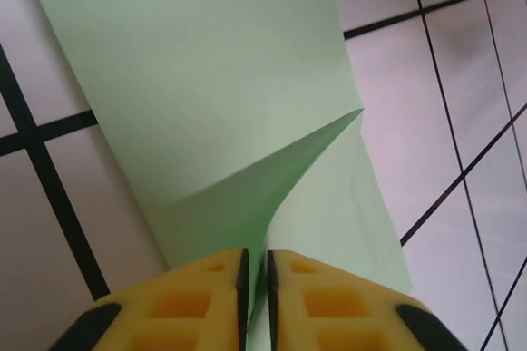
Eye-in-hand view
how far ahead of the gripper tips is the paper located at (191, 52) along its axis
0.040 m
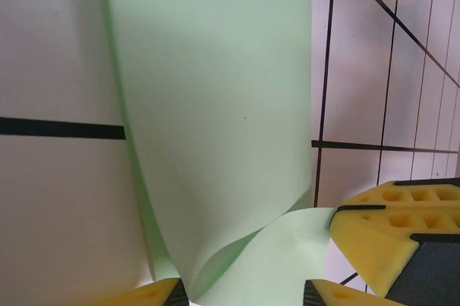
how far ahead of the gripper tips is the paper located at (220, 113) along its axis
0.044 m
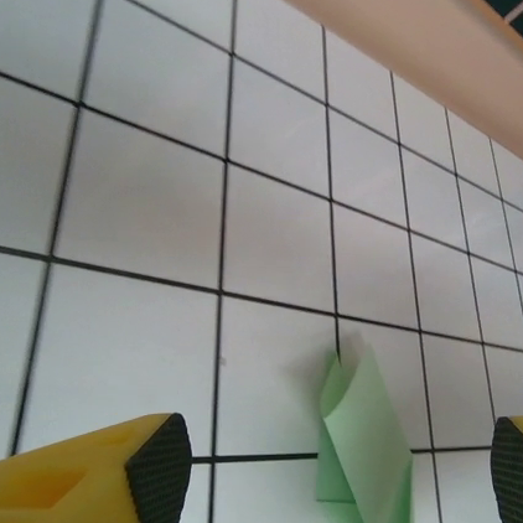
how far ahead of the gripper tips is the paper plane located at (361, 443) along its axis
0.190 m
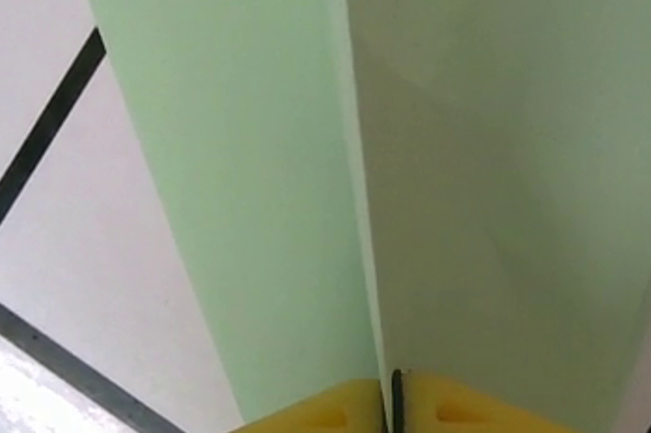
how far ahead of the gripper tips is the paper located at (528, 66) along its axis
0.031 m
